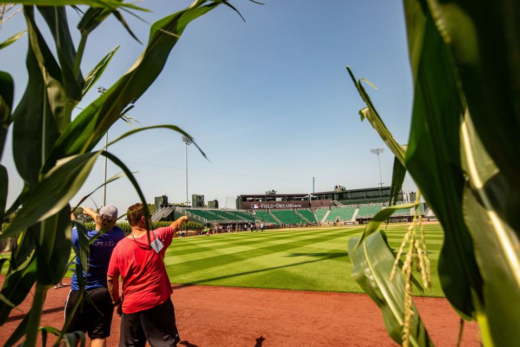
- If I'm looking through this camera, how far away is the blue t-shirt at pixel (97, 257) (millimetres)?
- 3260 mm, roughly.
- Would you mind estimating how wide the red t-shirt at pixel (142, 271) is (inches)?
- Looks like 19.4 in.
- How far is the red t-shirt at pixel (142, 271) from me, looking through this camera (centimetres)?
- Its depth is about 299.6 cm.
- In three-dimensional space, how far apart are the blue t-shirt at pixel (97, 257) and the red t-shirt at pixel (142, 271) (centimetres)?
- 57.5 cm
